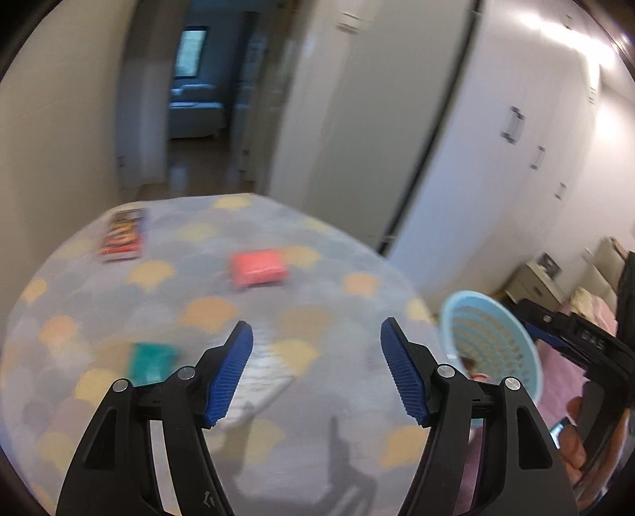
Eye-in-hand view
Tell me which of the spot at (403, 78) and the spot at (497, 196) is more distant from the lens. The spot at (497, 196).
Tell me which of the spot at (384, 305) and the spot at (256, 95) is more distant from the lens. The spot at (256, 95).
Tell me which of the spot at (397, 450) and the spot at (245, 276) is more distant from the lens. The spot at (245, 276).
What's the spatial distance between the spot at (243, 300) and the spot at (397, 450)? 8.6 inches.
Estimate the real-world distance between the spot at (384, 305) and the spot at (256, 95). 89.0 inches.
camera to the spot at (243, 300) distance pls 9.9 inches.
